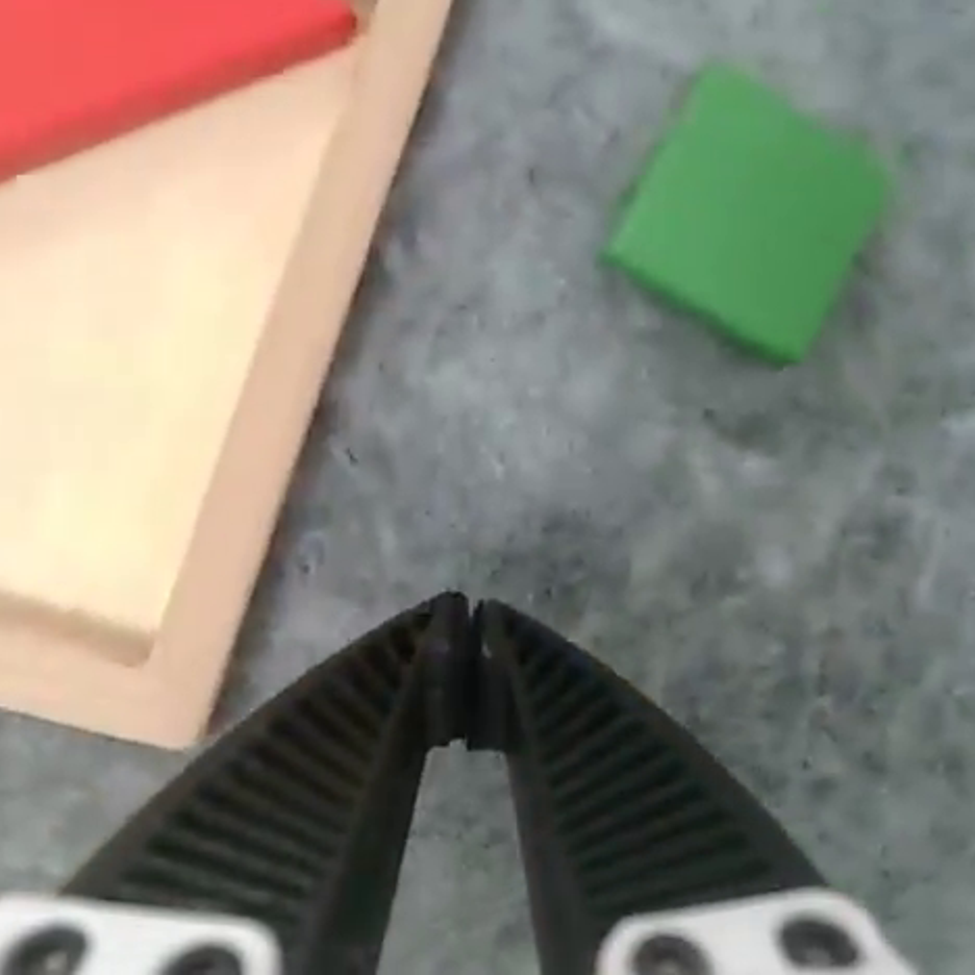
Camera-to-green square range? I need it in cm.
14.8 cm

Say the depth of the tray. I need it in cm.
13.7 cm

need width of the green square
I need it in cm.
3.6 cm

